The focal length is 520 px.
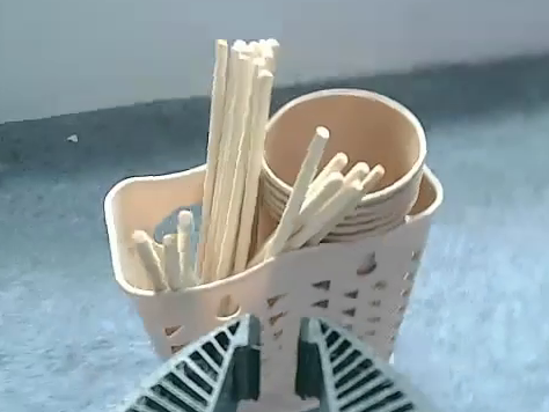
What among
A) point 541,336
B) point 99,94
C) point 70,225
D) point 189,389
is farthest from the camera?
point 99,94

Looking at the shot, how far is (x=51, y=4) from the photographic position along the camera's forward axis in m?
0.490

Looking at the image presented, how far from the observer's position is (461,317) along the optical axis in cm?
34.3

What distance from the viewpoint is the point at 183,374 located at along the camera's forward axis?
108 millimetres

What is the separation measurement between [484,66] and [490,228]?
0.215 metres

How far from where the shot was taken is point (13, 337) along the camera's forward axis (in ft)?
1.206

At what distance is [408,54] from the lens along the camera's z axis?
0.583 m

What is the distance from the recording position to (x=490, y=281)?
358 millimetres

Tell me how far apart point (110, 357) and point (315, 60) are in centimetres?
37.6

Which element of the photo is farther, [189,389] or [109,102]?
[109,102]

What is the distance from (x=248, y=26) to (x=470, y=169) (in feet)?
0.863

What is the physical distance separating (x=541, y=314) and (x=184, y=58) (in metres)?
0.411

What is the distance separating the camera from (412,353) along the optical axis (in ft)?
1.088

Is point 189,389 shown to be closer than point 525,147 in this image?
Yes

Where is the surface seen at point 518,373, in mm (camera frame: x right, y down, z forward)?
(151, 104, 316)

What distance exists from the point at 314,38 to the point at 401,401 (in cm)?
50.8

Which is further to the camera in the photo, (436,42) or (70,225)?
(436,42)

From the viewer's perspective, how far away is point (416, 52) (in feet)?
1.913

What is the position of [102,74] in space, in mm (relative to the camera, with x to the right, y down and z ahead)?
(-177, -135, 553)

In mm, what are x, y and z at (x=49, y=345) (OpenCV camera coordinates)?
(-153, 95, 361)

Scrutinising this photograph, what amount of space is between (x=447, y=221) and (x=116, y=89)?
37.1 cm

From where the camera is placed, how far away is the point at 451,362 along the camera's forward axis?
1.064 ft

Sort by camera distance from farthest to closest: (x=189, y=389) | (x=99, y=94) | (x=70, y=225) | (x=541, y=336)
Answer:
(x=99, y=94), (x=70, y=225), (x=541, y=336), (x=189, y=389)
